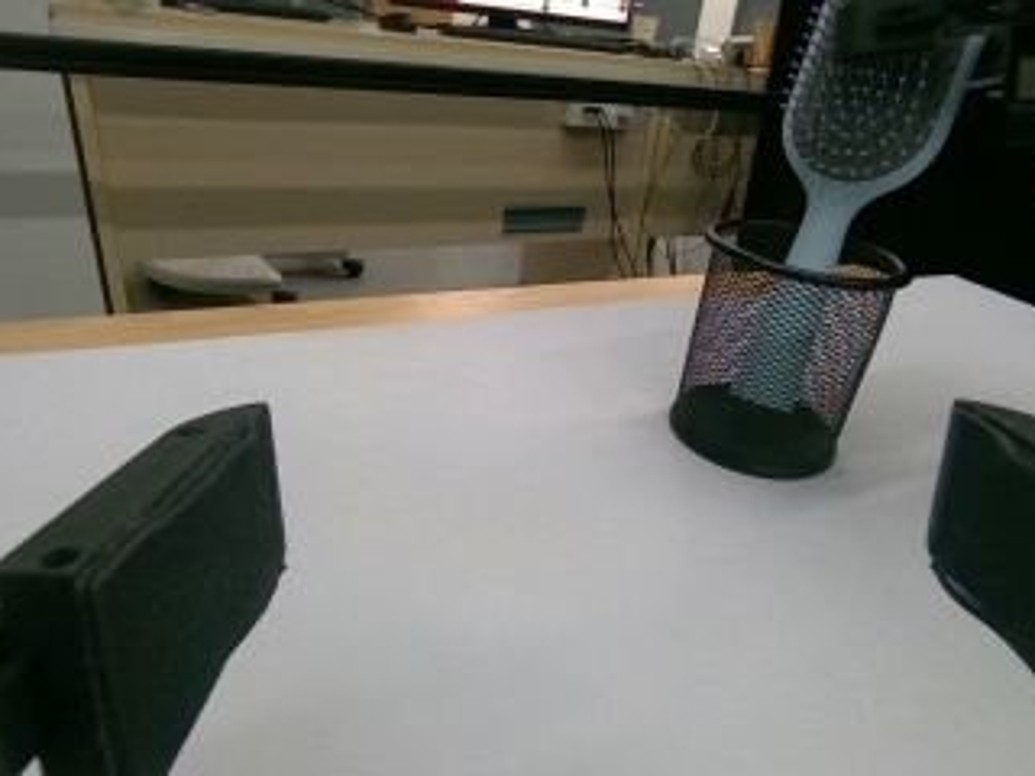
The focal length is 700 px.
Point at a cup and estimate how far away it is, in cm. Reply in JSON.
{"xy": [787, 318], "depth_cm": 29.0}
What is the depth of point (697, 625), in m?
0.236
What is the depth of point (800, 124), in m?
0.319
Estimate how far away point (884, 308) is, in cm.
29.5
